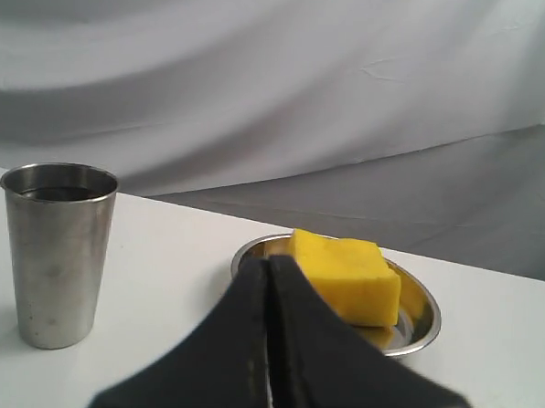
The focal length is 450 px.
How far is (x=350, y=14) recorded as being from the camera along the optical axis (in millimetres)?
959

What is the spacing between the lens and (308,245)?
1.726ft

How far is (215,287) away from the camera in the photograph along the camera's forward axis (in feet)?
1.696

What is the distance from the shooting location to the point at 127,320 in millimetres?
439

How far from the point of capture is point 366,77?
1.012m

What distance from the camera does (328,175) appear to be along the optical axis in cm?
112.0

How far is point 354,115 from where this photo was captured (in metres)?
1.049

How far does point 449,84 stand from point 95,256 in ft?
2.926

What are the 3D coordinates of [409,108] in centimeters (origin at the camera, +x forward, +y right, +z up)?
(103.9, 31.4, 22.1)

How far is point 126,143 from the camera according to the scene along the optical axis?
1078mm

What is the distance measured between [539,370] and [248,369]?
0.529m

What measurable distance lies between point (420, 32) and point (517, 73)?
23.5 centimetres

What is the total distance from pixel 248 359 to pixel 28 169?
375 millimetres

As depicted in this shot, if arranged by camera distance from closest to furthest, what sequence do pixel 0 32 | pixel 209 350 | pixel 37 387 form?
pixel 209 350 → pixel 37 387 → pixel 0 32

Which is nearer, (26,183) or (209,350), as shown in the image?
(209,350)

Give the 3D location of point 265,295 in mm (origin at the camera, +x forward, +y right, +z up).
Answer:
(95, -1, -19)

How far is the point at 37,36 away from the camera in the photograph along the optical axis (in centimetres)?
95.8

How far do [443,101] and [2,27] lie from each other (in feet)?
3.219

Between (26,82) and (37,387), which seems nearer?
(37,387)

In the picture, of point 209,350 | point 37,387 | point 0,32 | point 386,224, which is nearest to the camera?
point 209,350

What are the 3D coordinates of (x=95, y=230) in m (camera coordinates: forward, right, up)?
(0.361, -0.142, -0.021)

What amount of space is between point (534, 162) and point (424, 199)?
260mm

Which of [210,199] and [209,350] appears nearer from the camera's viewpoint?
[209,350]
